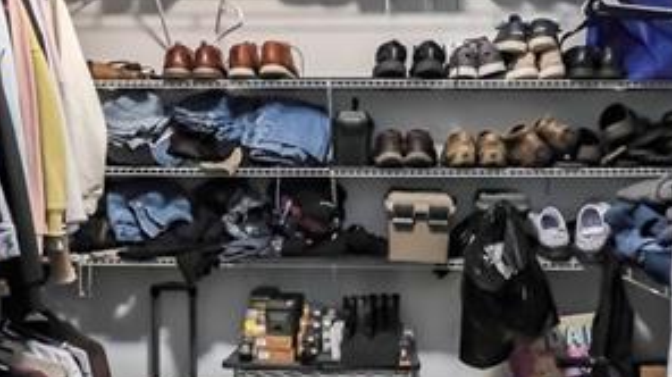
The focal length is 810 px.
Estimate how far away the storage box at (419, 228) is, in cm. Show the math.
Edge pixels: (419, 191), (419, 265)
Physical size parallel to the image plane ~ 25.0 cm
Size in pixels = 265 - 191 = 74 px
Depth = focal length * physical size / size in pixels = 810 * 25.0 / 74 = 273.6 cm
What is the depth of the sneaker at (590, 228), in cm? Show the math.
Edge pixels: (592, 203), (592, 258)
Physical size parallel to the image plane ~ 18.5 cm
Size in pixels = 258 - 203 = 55 px
Depth = focal length * physical size / size in pixels = 810 * 18.5 / 55 = 272.5 cm
